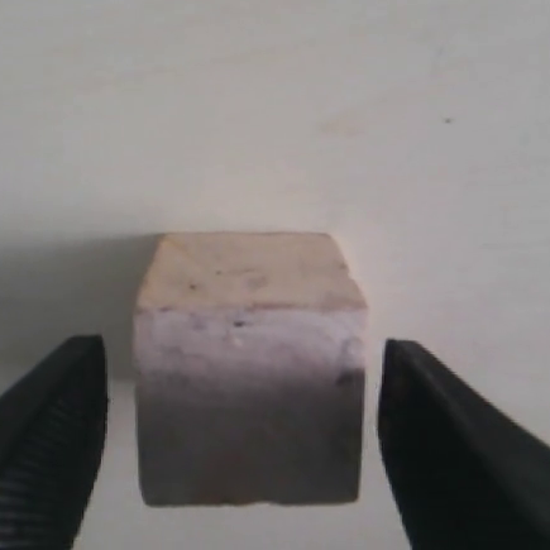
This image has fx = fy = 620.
Find how much the tiny pale wooden cube is above or below the end effector axis, per the wrist camera. Use a full sentence. Viewed through the wrist-mounted camera, the tiny pale wooden cube is displaced vertically from the gripper's boresight by 0.5 inches up.
